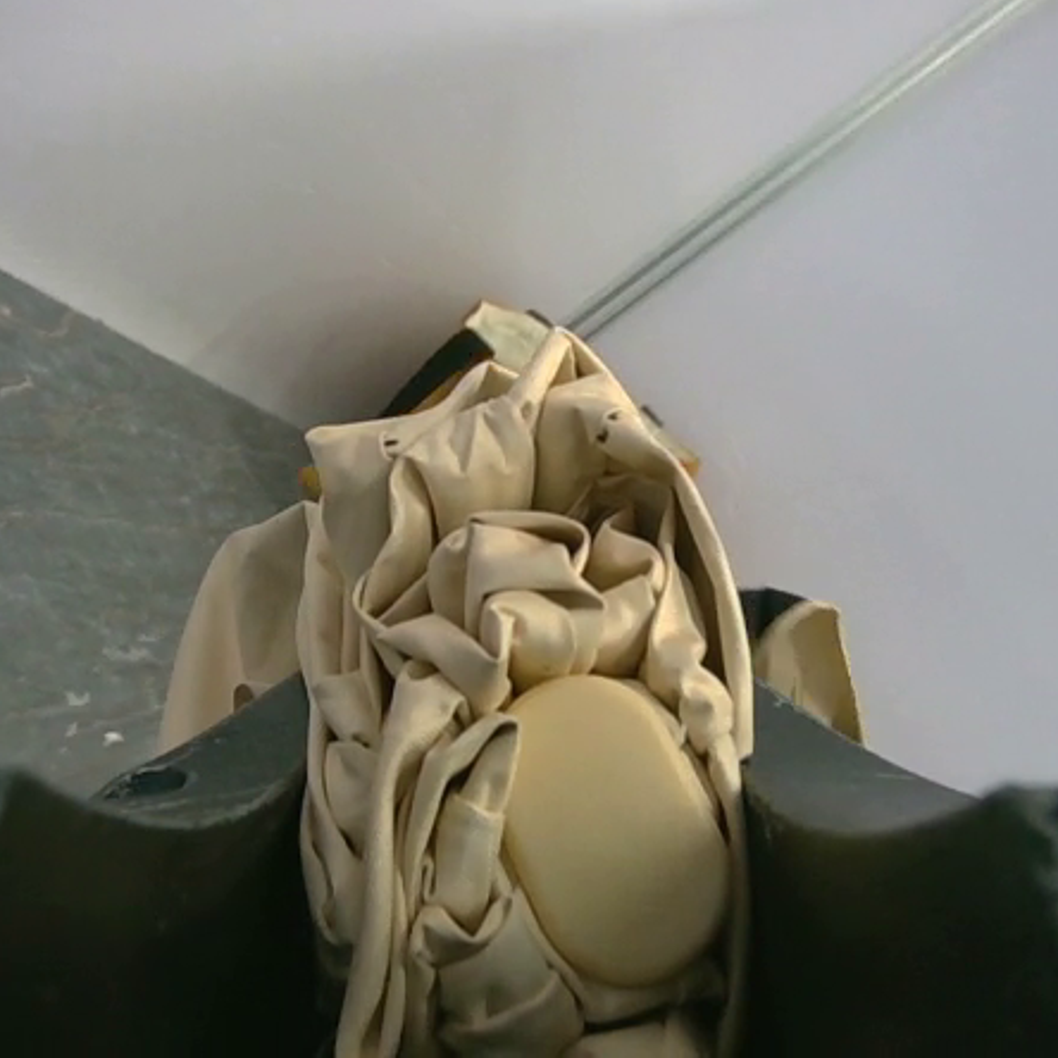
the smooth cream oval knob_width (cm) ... 2
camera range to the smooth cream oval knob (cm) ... 8
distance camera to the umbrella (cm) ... 8
